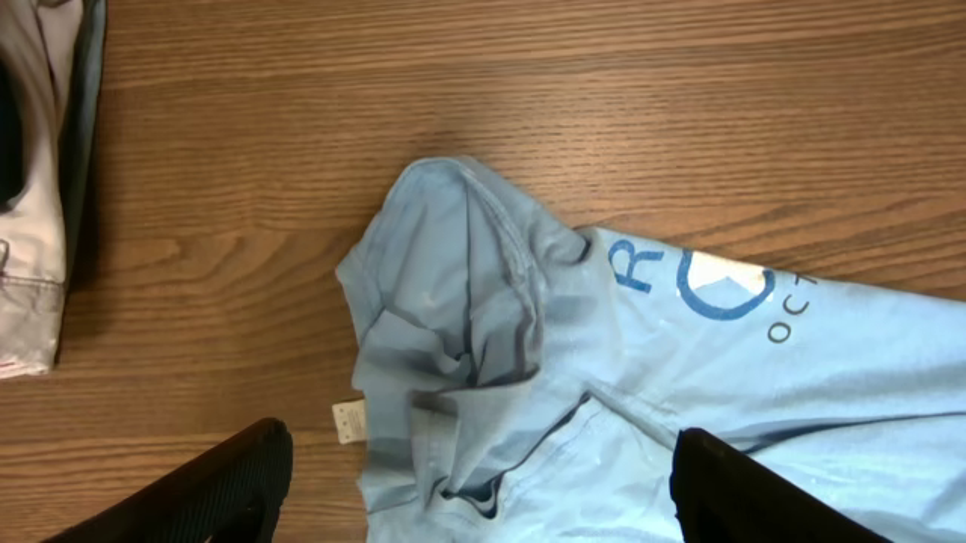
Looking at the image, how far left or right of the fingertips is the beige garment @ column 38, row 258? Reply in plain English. For the fingers to line up with the beige garment, the hand should shift 214 millimeters left.
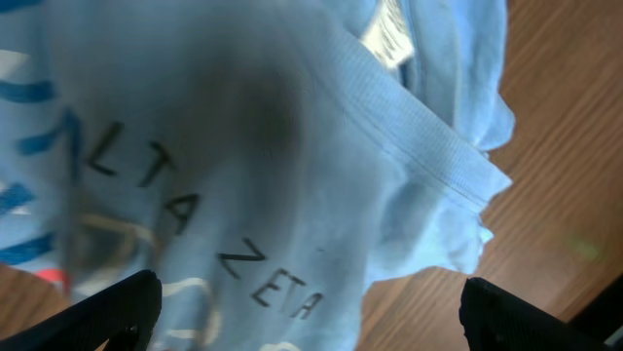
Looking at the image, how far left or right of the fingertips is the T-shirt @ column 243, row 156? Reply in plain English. For the fingers to line up with the T-shirt, the hand should shift 23 millimeters left.
